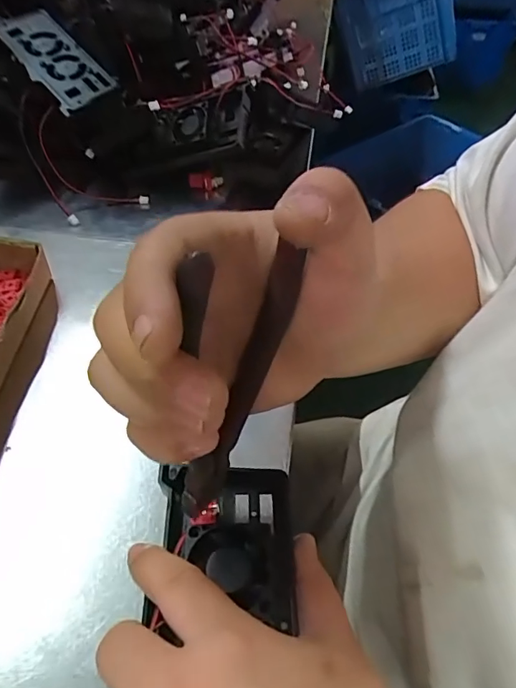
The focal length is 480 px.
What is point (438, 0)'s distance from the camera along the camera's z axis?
1648mm

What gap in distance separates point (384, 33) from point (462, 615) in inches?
72.64

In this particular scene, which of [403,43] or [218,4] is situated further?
[403,43]

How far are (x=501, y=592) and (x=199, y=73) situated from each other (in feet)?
1.737

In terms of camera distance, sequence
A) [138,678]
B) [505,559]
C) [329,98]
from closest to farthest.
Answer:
[138,678] → [505,559] → [329,98]

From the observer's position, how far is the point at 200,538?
22.4 cm

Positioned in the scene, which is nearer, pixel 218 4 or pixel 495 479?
pixel 495 479

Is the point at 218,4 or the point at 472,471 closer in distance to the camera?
the point at 472,471

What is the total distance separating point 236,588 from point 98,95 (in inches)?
17.38

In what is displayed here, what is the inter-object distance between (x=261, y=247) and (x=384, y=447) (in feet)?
0.991

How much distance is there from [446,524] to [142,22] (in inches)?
19.71

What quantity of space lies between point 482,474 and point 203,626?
0.506 ft

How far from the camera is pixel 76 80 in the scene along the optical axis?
0.456 m

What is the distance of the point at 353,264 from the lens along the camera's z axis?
0.174 meters

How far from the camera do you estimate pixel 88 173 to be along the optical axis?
1.646ft

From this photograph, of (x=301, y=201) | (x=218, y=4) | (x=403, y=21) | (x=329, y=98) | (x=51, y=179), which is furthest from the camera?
(x=403, y=21)

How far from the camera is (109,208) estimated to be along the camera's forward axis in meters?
0.477

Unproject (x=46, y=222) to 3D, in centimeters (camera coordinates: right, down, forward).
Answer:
(-20.4, -11.8, 46.2)

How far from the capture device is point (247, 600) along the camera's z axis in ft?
0.676

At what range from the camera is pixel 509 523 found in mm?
232

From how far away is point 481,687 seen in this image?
220 mm

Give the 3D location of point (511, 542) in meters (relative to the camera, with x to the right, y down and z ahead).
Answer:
(0.119, 0.092, 0.230)

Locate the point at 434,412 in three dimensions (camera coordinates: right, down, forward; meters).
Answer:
(0.105, 0.041, 0.291)
